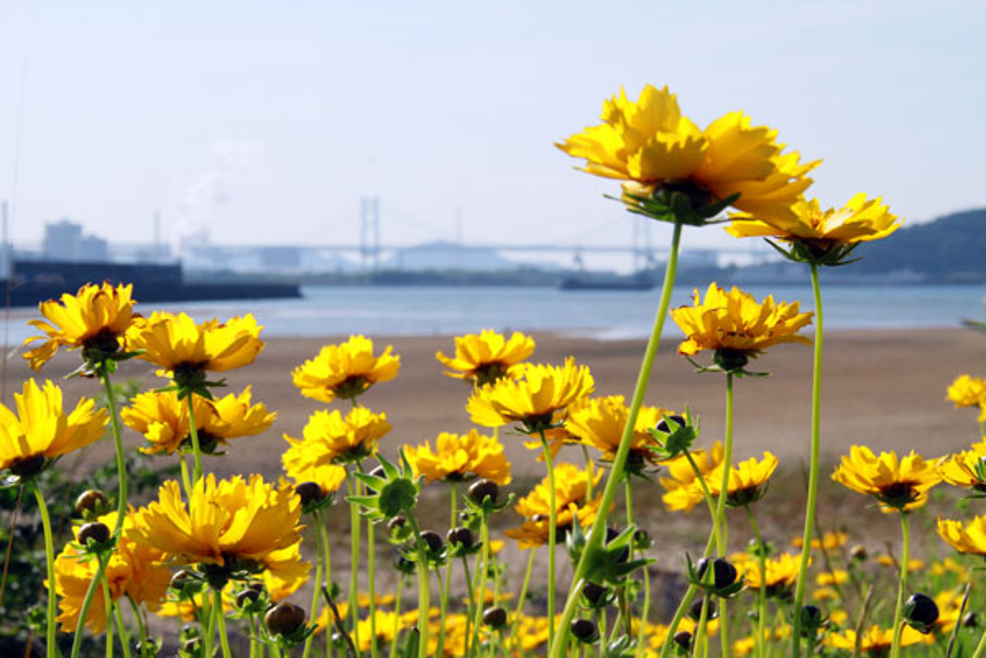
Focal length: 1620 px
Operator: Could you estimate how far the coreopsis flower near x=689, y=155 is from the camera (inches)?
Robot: 14.6
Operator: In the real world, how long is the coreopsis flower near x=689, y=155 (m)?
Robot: 0.057
